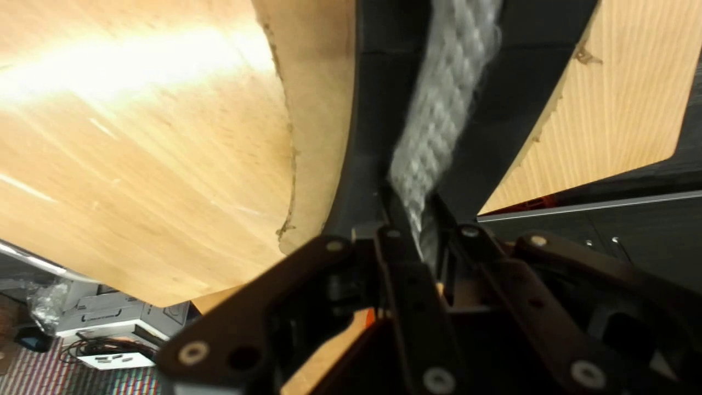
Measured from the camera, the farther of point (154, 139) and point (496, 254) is point (154, 139).
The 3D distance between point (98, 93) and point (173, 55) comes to 4.8 cm.
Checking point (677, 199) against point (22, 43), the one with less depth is point (22, 43).
